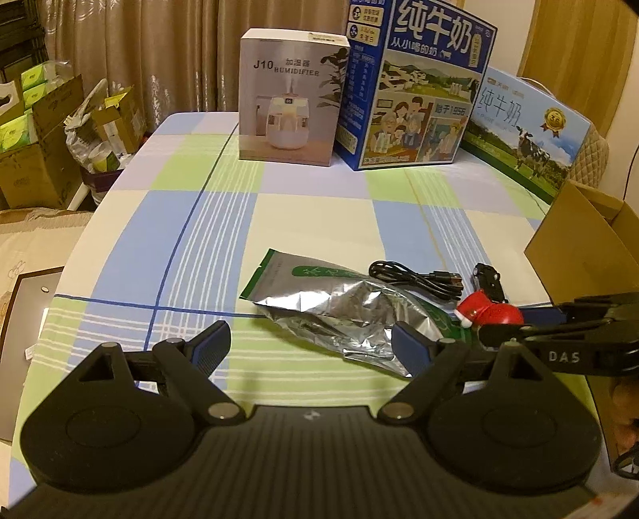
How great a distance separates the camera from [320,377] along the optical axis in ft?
0.688

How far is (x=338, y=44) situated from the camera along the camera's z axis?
0.291 meters

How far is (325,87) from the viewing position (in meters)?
0.332

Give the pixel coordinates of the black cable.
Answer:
[419, 278]

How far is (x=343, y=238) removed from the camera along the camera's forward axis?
319 millimetres

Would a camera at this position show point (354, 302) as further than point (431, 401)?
Yes

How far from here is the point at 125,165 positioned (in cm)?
77.2

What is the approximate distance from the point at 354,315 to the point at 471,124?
20.90 inches

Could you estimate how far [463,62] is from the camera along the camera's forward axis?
33.5 cm

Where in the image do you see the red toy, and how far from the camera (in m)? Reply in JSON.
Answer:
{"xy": [489, 313], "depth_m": 0.212}

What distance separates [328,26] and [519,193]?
1079mm

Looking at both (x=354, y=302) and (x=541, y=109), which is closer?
(x=354, y=302)

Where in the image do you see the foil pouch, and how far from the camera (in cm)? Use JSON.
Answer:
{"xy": [340, 315], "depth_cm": 21.5}

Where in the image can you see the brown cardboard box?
(579,244)

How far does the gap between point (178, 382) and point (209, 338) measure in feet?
0.147

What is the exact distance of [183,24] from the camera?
3.097 feet

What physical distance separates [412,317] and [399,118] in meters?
0.294

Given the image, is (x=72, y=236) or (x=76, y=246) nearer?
(x=76, y=246)

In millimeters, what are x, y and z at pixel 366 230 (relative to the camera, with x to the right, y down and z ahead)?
(61, -26, 333)

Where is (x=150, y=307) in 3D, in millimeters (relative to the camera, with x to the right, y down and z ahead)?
(-141, 47, 230)

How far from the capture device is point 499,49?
1.705ft
